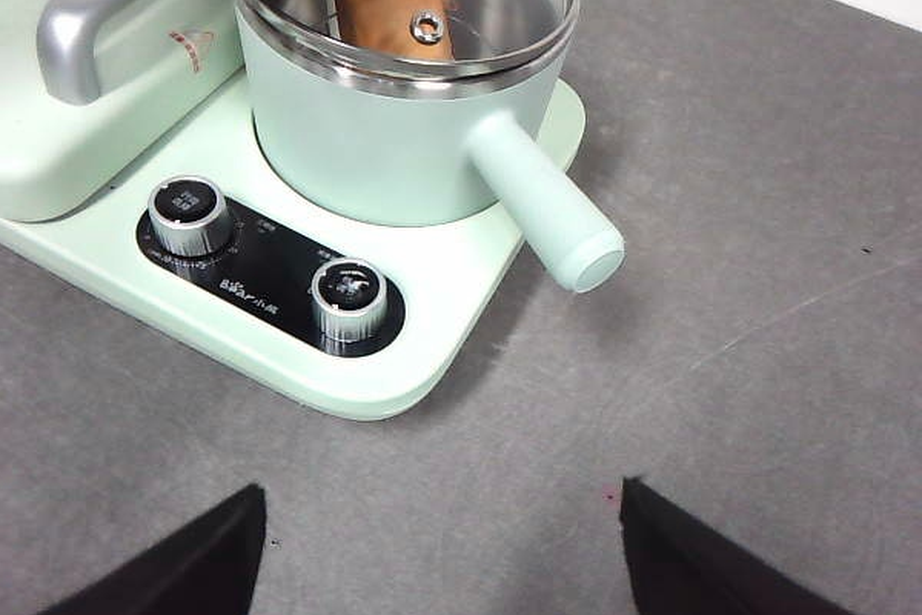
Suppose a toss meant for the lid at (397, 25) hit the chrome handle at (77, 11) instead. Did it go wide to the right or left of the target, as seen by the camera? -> left
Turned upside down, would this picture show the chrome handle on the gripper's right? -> yes
